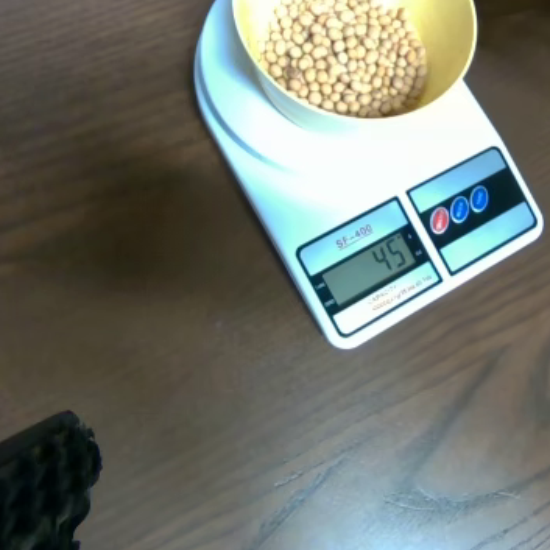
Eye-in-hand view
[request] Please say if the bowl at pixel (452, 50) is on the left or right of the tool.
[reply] That's right.
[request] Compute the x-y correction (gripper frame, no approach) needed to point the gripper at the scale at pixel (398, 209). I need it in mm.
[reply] You'd move 34 mm to the right and 23 mm down.
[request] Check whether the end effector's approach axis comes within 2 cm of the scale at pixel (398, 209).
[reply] No.
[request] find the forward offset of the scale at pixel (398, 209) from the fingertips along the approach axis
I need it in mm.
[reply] About 203 mm, forward only.
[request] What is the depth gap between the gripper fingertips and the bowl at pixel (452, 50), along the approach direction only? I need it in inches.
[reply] Approx. 8.5 in.
